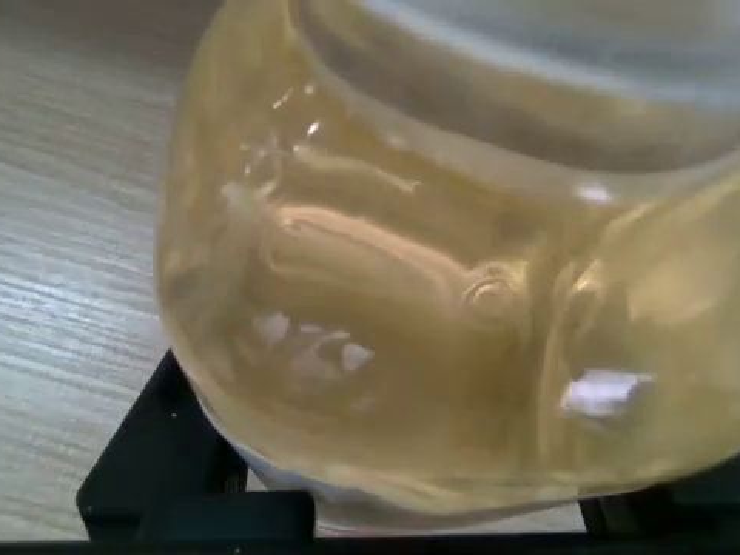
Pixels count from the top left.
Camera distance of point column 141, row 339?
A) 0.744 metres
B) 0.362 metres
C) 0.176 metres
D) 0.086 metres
C) 0.176 metres
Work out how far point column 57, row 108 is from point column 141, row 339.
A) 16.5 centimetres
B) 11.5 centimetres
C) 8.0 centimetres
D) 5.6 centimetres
B) 11.5 centimetres
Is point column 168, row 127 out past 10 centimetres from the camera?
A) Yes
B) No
A) Yes
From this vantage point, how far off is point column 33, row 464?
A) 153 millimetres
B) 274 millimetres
A) 153 millimetres
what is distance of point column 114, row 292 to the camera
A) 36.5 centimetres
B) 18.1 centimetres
B) 18.1 centimetres
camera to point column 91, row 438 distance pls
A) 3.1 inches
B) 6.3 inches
B) 6.3 inches
